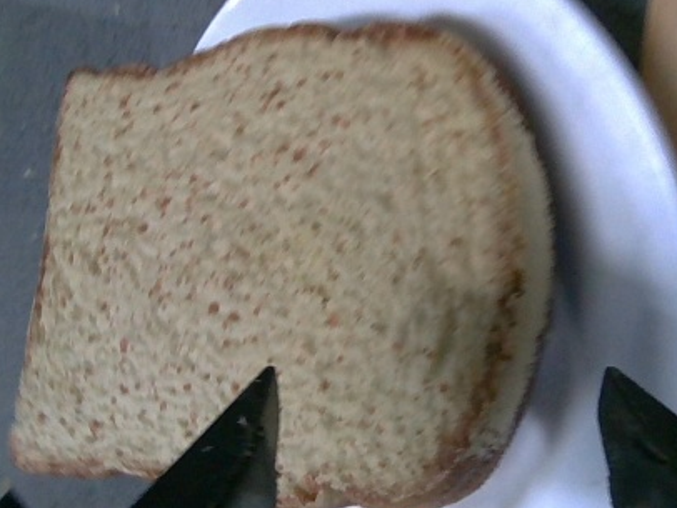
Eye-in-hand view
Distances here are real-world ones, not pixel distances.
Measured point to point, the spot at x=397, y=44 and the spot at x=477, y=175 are 32 mm apart.
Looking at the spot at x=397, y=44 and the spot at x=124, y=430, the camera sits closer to the spot at x=397, y=44.
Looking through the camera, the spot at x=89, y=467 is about 188 mm away.
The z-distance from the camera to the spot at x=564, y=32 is 115 mm.
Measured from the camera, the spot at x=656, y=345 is 109 mm away.
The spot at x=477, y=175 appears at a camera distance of 113 mm.
